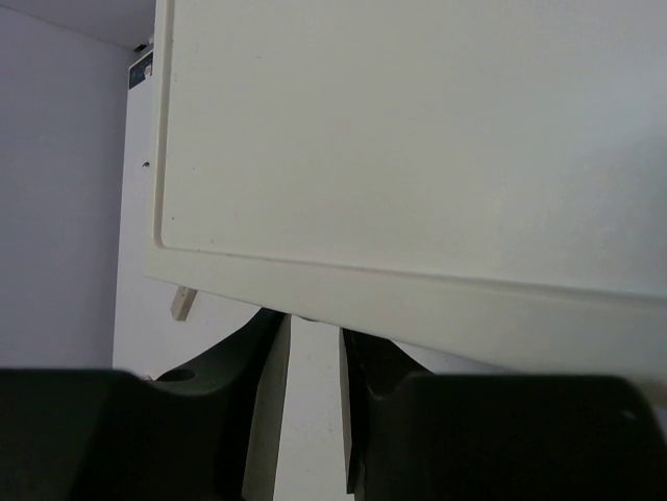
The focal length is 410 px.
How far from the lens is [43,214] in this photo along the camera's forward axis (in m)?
0.626

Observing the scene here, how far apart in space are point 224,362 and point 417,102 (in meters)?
0.061

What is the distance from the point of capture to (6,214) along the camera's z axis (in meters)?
0.596

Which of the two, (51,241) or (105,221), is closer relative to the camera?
(51,241)

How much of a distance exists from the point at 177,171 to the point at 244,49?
0.136 ft

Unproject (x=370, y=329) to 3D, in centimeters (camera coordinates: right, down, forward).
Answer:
(0.6, 1.1, 6.3)

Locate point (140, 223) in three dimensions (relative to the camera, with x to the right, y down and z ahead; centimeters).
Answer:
(-28.6, -4.8, 59.9)

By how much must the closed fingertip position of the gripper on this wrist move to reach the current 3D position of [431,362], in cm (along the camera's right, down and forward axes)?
(6.3, 4.5, 8.7)

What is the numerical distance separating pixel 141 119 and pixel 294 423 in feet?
1.684

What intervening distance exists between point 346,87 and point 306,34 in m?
0.017

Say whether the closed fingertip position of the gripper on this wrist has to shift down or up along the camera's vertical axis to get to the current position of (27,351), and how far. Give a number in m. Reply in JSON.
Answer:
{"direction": "down", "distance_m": 0.131}

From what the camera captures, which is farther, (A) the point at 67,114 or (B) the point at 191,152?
(A) the point at 67,114

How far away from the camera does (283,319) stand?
0.129 m

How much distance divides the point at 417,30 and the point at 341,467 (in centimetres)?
29.1

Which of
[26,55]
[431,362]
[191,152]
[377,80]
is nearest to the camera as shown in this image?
[377,80]

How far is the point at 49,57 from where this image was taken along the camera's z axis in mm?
612

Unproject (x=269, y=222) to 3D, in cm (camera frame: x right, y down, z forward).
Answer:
(-1.3, -0.7, 8.6)

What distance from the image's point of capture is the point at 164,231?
124 millimetres

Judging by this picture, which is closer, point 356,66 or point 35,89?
point 356,66

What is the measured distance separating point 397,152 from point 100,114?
0.752 m

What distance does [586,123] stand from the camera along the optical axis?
4.3 centimetres

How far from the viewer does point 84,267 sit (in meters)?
0.672

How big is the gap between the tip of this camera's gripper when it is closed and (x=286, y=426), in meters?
0.223

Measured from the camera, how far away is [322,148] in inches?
2.99

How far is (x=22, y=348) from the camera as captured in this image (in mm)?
625

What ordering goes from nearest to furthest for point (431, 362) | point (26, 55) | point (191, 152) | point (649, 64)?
point (649, 64), point (191, 152), point (431, 362), point (26, 55)

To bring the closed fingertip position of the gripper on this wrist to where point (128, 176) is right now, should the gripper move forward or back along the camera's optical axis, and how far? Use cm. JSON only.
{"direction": "forward", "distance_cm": 49.3}
